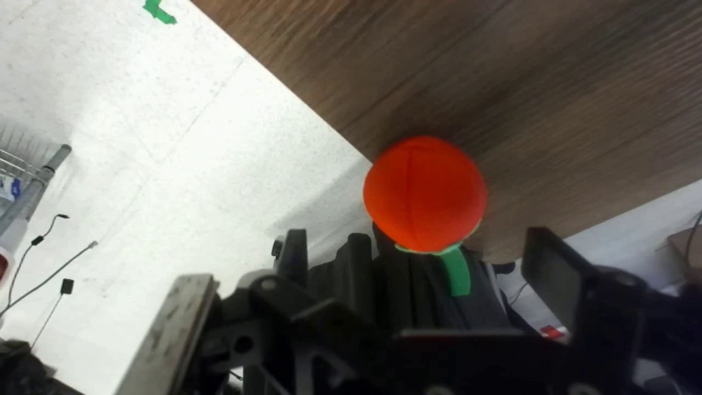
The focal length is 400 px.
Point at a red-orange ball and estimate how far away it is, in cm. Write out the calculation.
Position in the image: (425, 191)
Endpoints: (384, 152), (466, 235)
Apparent size = sqrt((466 - 384)**2 + (235 - 152)**2) = 117 px
True size ~ 5.1 cm
Distance from the camera = focal length * true size / apparent size = 400 * 5.1 / 117 = 17.4 cm
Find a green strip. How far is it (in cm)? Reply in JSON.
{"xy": [157, 15], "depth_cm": 83.9}
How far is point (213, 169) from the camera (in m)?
1.140
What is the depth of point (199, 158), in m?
1.113
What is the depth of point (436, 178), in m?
0.169
